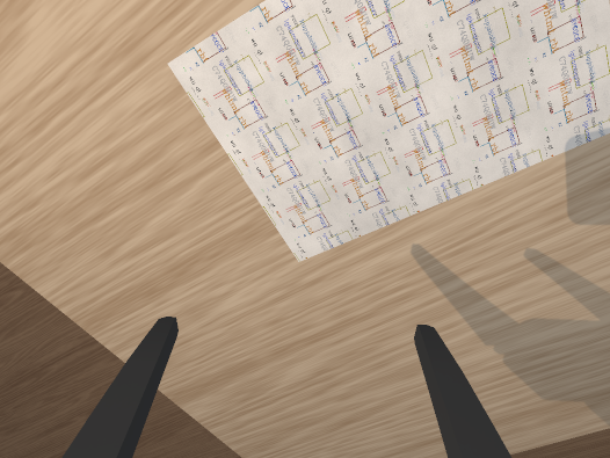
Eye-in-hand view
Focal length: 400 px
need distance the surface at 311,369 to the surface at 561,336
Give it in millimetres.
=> 281
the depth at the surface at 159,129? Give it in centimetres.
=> 34
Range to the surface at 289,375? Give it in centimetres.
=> 49
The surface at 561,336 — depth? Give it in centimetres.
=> 43
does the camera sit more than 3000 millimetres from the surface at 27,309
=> No.
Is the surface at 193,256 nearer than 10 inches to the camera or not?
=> No.
